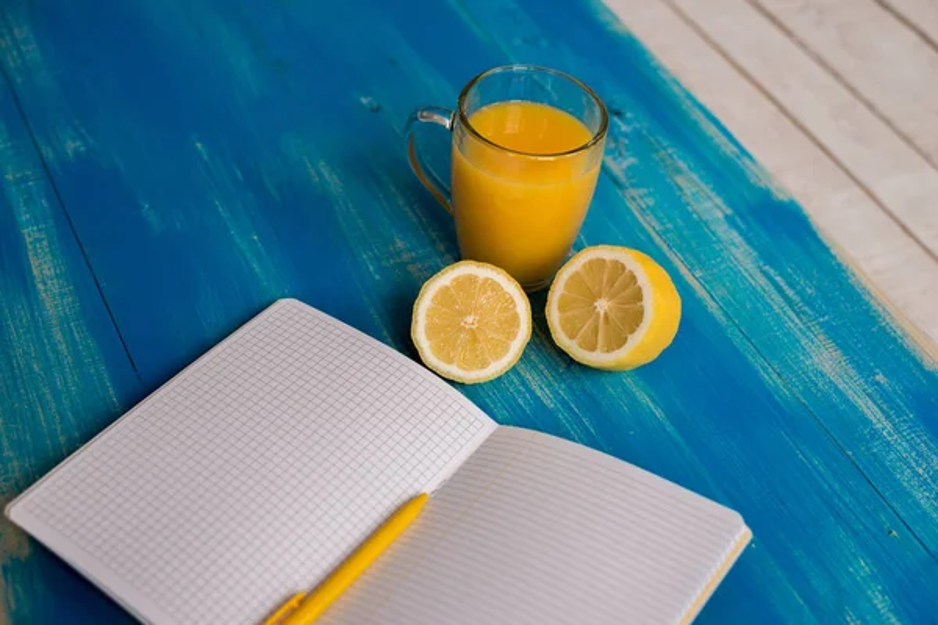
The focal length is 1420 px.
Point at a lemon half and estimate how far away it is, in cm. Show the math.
Location: (613, 308)
Opposite edges: (547, 297), (679, 319)
Size in the image = sqrt((679 - 547)^2 + (319 - 297)^2) = 134 px
True size ≈ 6.5 cm
Depth = focal length * true size / size in the image = 1420 * 6.5 / 134 = 68.9 cm
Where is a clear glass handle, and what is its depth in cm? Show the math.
Location: (416, 157)
Opposite edges: (424, 107), (451, 213)
Size in the image = sqrt((451 - 424)^2 + (213 - 107)^2) = 109 px
True size ≈ 5.9 cm
Depth = focal length * true size / size in the image = 1420 * 5.9 / 109 = 76.9 cm
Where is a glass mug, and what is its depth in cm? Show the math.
Location: (518, 167)
Opposite edges: (521, 285), (524, 66)
Size in the image = sqrt((524 - 521)^2 + (285 - 66)^2) = 219 px
True size ≈ 11.1 cm
Depth = focal length * true size / size in the image = 1420 * 11.1 / 219 = 72.0 cm
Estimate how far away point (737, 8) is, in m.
0.972
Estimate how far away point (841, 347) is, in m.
0.740
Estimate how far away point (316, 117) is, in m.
0.824
